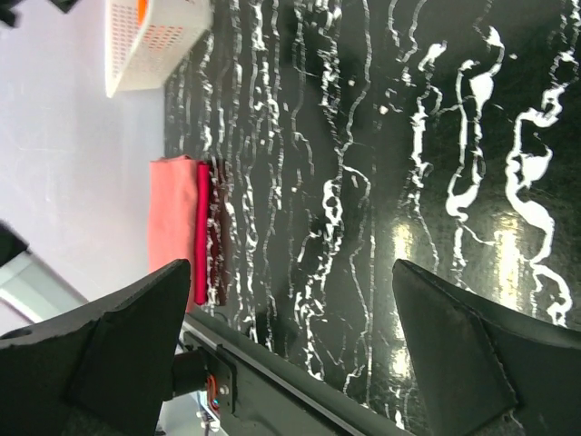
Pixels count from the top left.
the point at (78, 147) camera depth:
28.4 inches.
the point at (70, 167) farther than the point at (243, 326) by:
8.9 inches.
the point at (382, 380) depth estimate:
11.7 inches.
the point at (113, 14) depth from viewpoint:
28.9 inches.
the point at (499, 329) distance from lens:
3.0 inches.
